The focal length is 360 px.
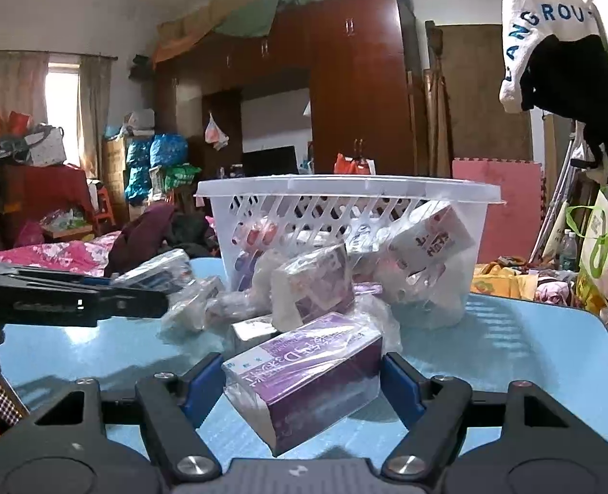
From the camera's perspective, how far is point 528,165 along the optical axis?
227.5 cm

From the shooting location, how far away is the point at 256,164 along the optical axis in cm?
327.2

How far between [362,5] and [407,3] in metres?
0.440

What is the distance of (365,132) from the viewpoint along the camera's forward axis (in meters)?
2.463

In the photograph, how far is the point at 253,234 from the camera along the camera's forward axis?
1.071 ft

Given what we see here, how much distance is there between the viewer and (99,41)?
306.1 centimetres

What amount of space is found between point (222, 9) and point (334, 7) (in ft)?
3.994

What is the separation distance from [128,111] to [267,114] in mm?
1653

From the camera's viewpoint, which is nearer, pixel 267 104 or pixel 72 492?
pixel 72 492

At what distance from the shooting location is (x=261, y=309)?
240 mm

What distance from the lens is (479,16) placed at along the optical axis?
226.0 centimetres

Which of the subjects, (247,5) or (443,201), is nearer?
(443,201)

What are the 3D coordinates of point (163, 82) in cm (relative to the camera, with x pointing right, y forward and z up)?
(-148.8, 336.5, 178.8)

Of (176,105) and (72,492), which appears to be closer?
(72,492)

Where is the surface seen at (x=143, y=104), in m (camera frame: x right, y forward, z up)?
(-1.823, 3.607, 1.661)

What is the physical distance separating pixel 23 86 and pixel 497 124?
168.58 inches

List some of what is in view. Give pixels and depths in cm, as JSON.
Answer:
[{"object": "purple-and-white box", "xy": [308, 377], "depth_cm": 11.1}, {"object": "light blue table", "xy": [525, 348], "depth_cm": 25.1}, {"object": "basket", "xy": [347, 222], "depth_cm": 29.4}]

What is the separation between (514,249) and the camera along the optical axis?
7.846 ft
